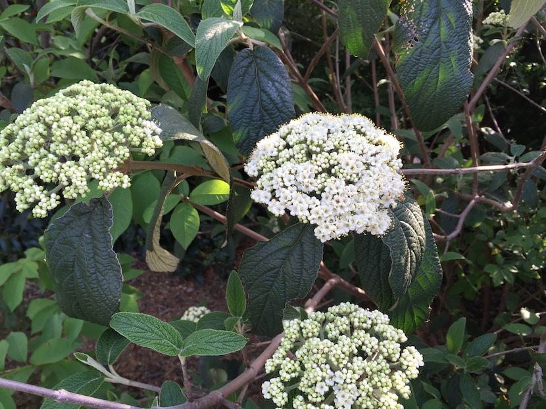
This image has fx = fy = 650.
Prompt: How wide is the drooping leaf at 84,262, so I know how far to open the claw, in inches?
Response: 1.8

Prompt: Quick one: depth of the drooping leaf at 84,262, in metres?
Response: 0.429

